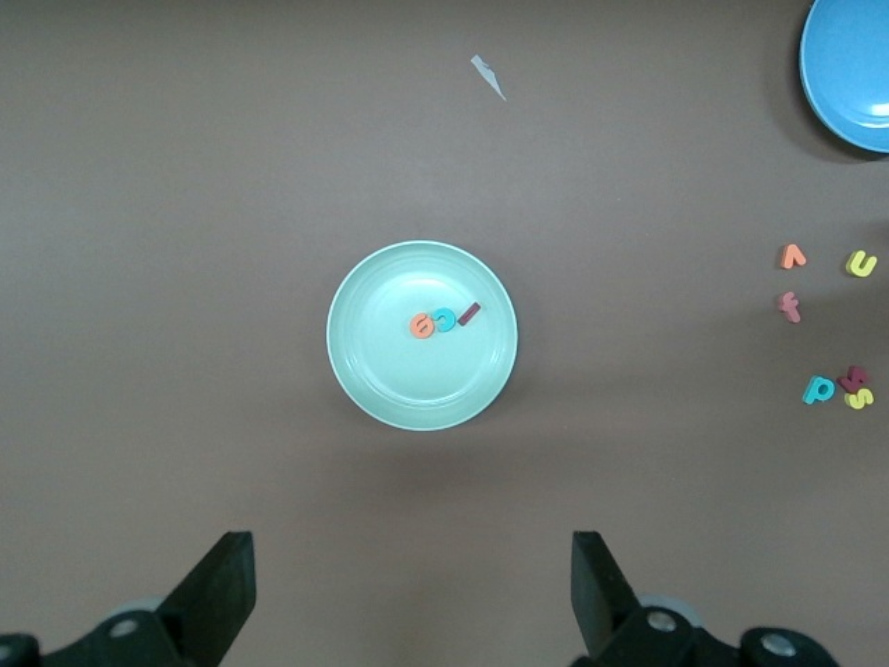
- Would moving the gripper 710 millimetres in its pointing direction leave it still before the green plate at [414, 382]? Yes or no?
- no
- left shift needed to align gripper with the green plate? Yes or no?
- yes
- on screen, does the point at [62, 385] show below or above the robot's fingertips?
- above
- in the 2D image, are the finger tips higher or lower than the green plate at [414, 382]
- lower
